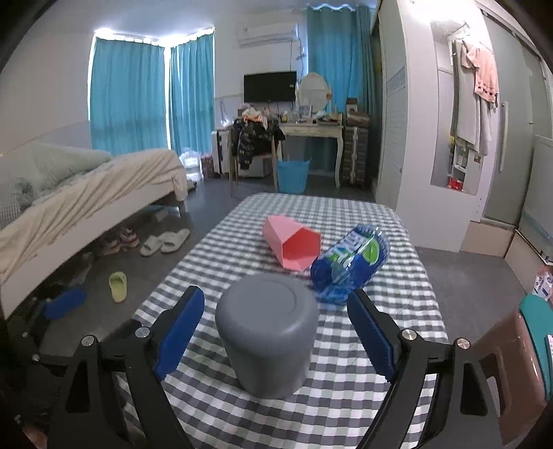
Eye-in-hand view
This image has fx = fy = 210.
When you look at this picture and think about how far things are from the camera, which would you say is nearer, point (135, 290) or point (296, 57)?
point (135, 290)

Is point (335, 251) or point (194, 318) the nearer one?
point (194, 318)

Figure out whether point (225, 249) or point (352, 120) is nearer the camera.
point (225, 249)

